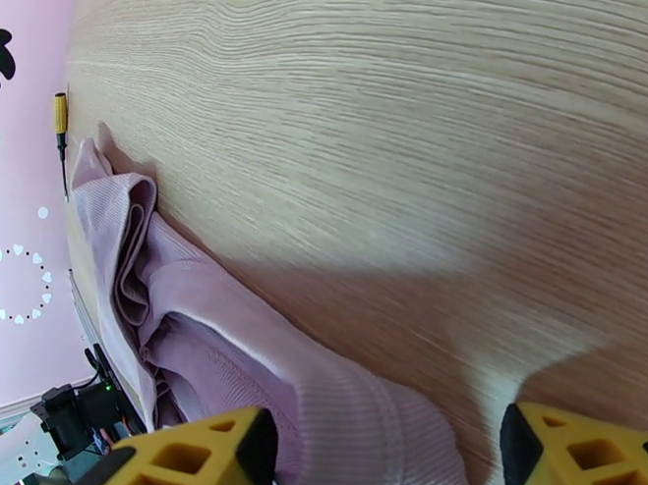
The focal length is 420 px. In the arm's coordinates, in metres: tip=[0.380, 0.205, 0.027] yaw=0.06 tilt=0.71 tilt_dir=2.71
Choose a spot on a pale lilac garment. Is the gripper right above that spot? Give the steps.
Pale lilac garment: at (199, 346)
Going straight down, the gripper lands at: (394, 428)
Error right in the image ≈ -0.120 m
Error up in the image ≈ -0.021 m (as if seen from straight overhead; perspective puts the point's pixel above the landing spot)
Image right, in the arm's axes = (cos(yaw), sin(yaw)) = (cos(0.06), sin(0.06)) = (0.998, 0.060)
Image up, in the arm's axes = (-sin(yaw), cos(yaw)) = (-0.060, 0.998)
Move = error right · image right + error up · image up = -0.120 · (0.998, 0.060) + (-0.021) · (-0.060, 0.998) = (-0.118, -0.028) m
Goal = tip + move = (0.380, 0.205) + (-0.118, -0.028) = (0.262, 0.177) m
Distance to move = √((-0.118)² + (-0.028)²) = 0.121 m
Lined up (within 0.02 m)? 0.121 ≥ 0.02, so no
